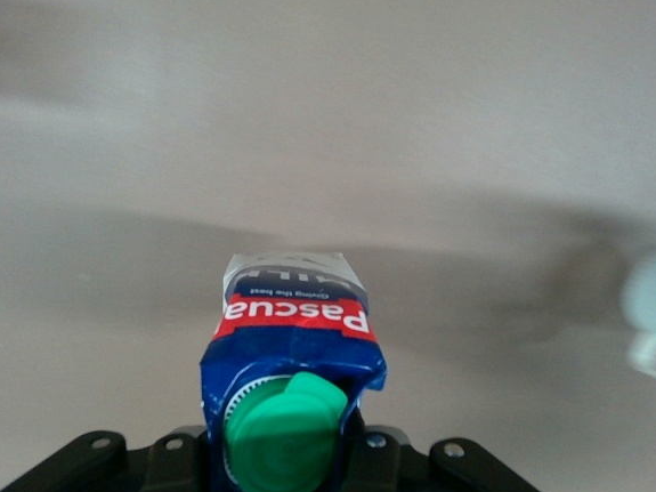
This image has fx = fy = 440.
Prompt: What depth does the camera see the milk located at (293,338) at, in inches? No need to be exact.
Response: 5 inches from the camera.

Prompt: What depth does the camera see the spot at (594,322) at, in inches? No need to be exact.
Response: 17 inches from the camera.

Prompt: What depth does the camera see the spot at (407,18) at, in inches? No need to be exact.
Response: 14 inches from the camera.

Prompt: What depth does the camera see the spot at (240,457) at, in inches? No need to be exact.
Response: 4 inches from the camera.

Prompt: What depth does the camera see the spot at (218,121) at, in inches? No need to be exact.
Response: 14 inches from the camera.

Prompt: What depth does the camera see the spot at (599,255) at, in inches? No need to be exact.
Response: 16 inches from the camera.

